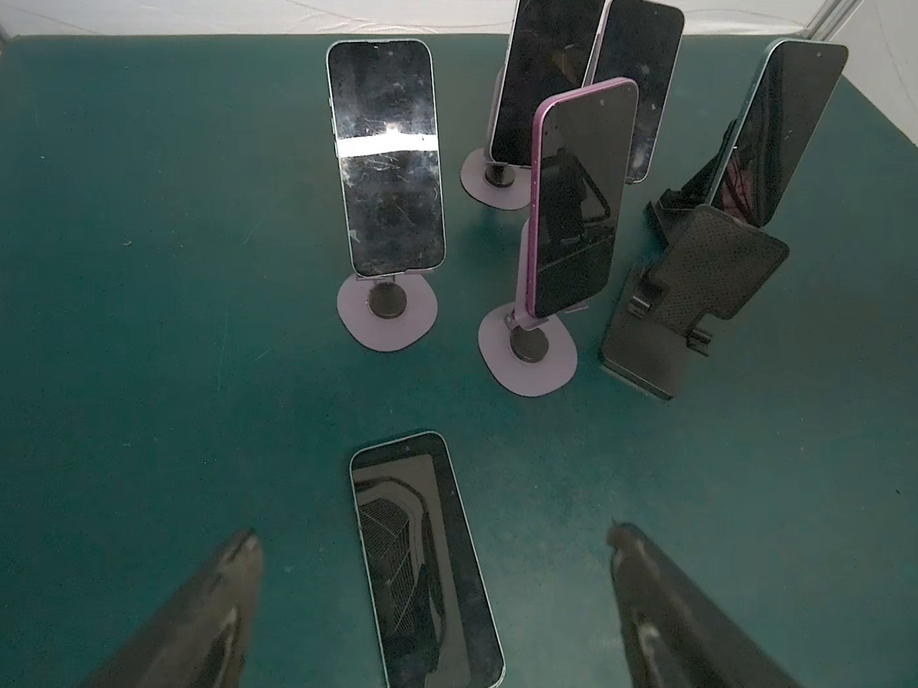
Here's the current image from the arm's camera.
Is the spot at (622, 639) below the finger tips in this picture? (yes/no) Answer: yes
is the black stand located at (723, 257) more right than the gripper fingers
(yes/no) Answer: yes
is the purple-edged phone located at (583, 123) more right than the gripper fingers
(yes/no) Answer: yes
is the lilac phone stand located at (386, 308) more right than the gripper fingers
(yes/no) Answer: no
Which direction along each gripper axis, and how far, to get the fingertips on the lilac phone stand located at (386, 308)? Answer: left: 3.6 cm; down: 8.7 cm; forward: 27.6 cm
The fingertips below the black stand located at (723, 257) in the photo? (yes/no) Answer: yes
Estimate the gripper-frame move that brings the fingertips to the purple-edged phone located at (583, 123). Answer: right: 9.0 cm; up: 6.0 cm; forward: 20.7 cm
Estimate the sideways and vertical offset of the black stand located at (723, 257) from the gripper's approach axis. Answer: right: 21.8 cm; down: 2.9 cm
